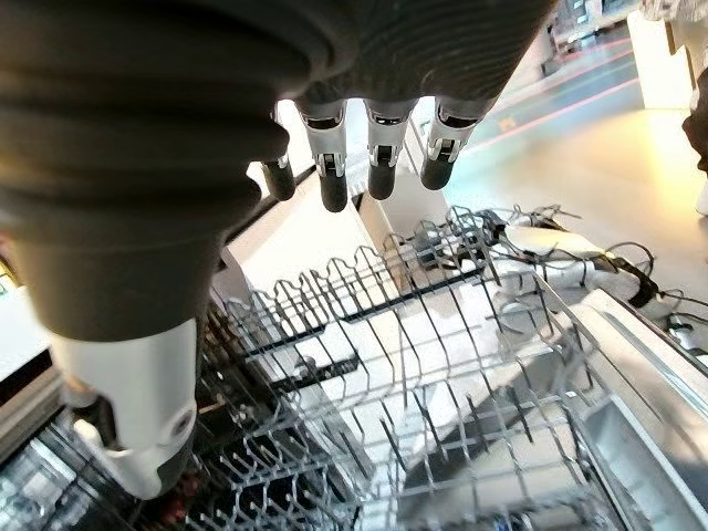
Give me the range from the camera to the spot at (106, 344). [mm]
Around 65 mm.
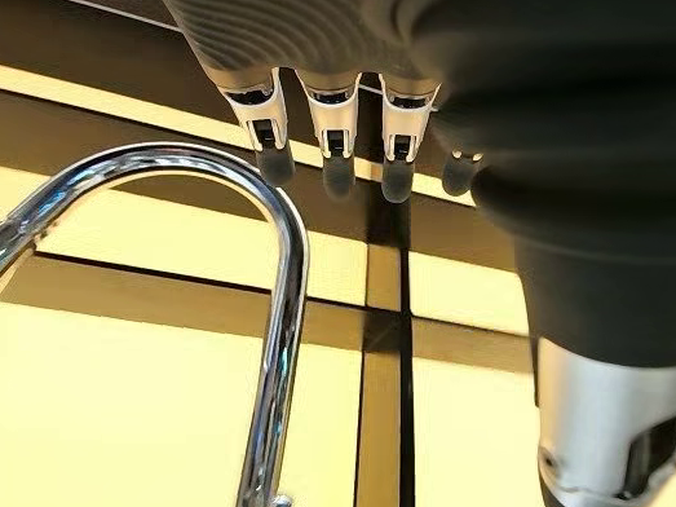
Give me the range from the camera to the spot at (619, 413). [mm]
Around 72 mm.
